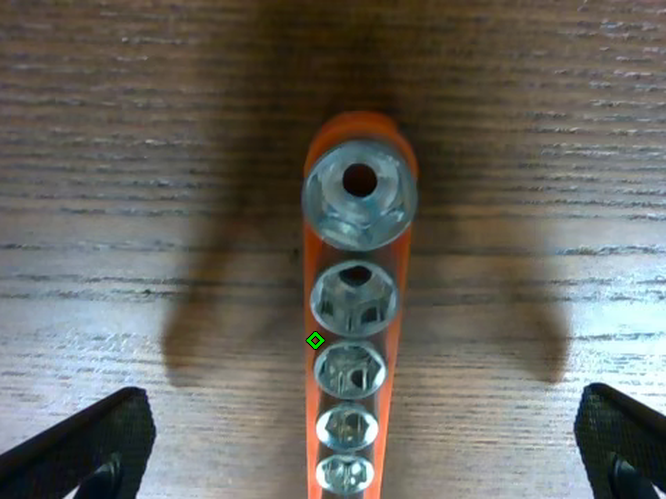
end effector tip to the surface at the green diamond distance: 3 cm
